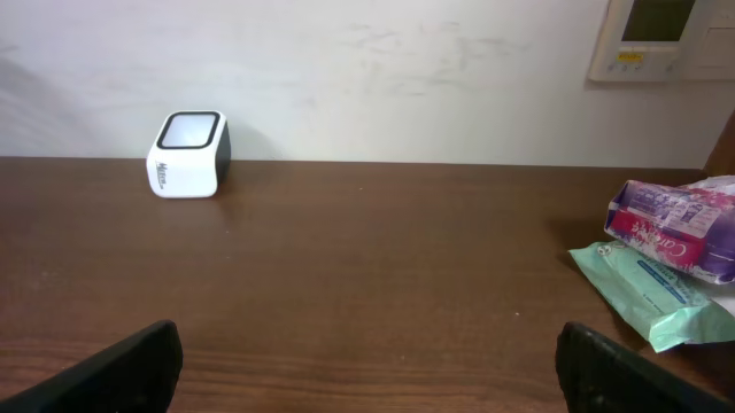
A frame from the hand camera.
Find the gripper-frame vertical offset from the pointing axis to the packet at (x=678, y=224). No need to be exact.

down by 0.07 m

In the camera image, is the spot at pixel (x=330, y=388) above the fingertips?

no

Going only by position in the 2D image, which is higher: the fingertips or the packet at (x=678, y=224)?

the packet at (x=678, y=224)

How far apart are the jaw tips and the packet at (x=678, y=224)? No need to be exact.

about 0.32 m

